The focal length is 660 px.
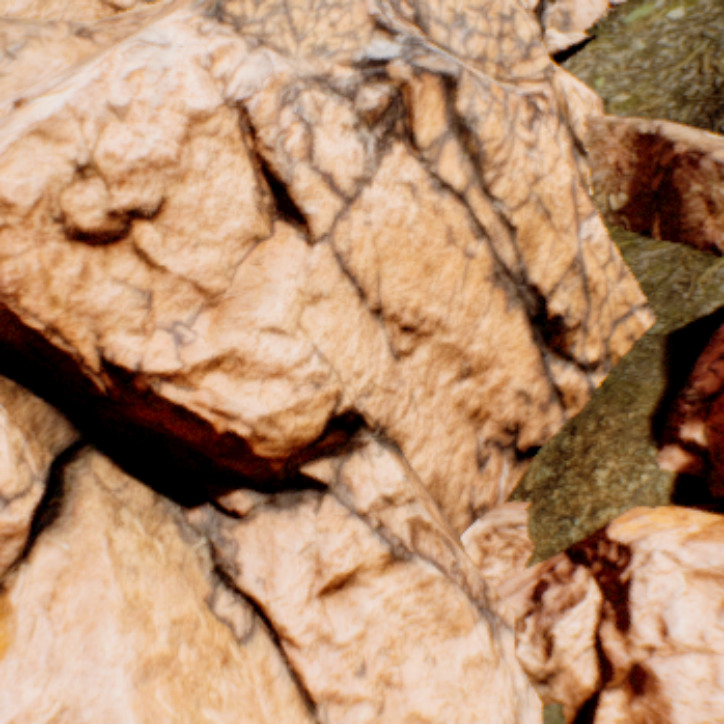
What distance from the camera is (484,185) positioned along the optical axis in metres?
16.6

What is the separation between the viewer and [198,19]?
1520 centimetres

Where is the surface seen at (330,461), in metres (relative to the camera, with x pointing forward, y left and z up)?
(14.93, 0.77, -2.14)

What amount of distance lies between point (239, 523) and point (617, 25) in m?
32.7

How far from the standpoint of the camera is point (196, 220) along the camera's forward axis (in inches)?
513

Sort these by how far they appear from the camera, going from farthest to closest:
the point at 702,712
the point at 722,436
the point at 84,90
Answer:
the point at 722,436
the point at 702,712
the point at 84,90

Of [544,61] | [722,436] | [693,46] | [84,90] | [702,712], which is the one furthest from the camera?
[693,46]

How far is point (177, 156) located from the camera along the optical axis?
12.9m

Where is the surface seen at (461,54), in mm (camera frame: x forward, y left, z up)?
(18115, -2665, 8518)

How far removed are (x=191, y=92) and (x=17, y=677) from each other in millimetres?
11744

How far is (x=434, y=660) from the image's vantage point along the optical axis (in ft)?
46.7

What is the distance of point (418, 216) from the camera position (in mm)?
15242

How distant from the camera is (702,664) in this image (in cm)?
1375

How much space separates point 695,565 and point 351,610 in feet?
23.6

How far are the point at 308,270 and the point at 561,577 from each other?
29.9 ft

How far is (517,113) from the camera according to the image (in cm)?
1712

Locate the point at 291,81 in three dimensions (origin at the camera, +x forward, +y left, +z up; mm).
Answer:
(13837, 1563, 6084)

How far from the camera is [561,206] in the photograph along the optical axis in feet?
61.6

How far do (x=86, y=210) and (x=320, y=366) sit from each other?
18.1 feet

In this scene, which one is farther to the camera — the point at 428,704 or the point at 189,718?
the point at 428,704

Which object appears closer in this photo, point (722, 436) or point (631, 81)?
point (722, 436)

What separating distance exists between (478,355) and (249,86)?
28.5ft

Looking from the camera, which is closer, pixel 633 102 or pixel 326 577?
pixel 326 577
